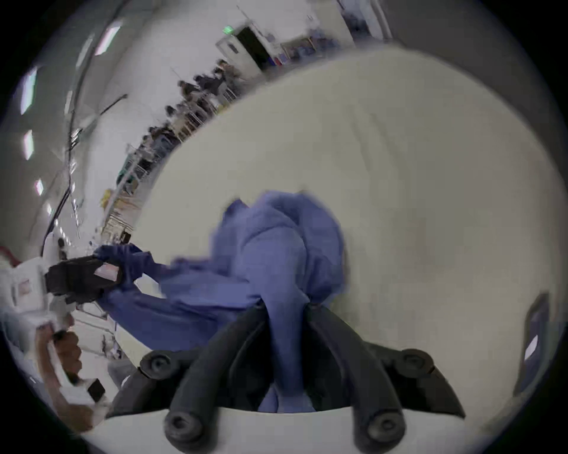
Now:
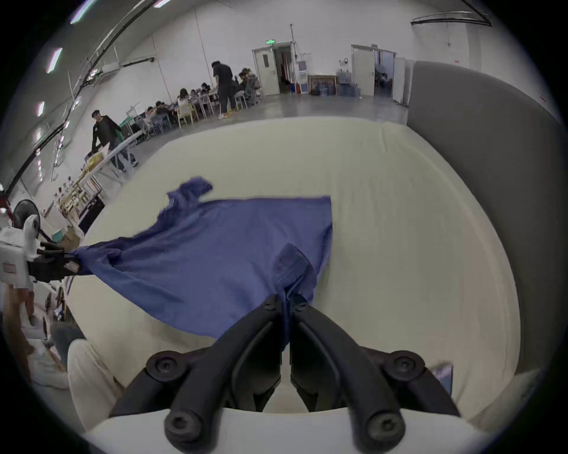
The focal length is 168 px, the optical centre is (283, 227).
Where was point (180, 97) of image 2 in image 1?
[169, 115]
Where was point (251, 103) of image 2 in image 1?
[238, 92]
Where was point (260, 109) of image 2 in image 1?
[251, 93]
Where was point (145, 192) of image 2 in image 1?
[163, 203]
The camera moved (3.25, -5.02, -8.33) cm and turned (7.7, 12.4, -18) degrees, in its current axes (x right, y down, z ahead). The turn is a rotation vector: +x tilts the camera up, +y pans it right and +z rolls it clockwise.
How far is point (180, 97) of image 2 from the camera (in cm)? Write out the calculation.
Match in image 1: (169, 115)
Lens distortion: too large to triangulate
Depth ≈ 340.5 cm
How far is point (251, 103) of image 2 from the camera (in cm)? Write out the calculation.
Match in image 1: (238, 92)
Lens distortion: too large to triangulate
Depth ≈ 438.0 cm
